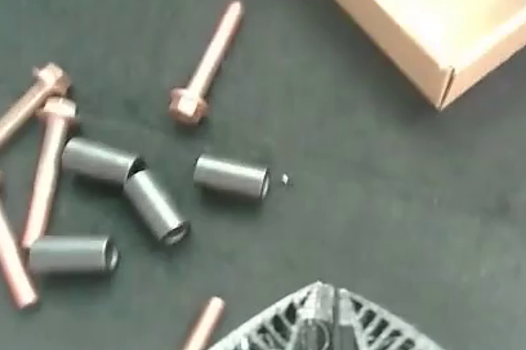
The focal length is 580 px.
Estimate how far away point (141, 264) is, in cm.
29.2
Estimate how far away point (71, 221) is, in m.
0.298
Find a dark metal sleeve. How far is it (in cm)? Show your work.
Pixel: (145, 193)
Edges: (132, 175), (179, 240)
Span in the image = sqrt((179 - 132)**2 + (240 - 175)**2) = 80 px
Actual span ~ 4.0 cm
Distance from the camera = focal length * actual span / span in the image = 580 * 4.0 / 80 = 29.0 cm
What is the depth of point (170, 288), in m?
0.289
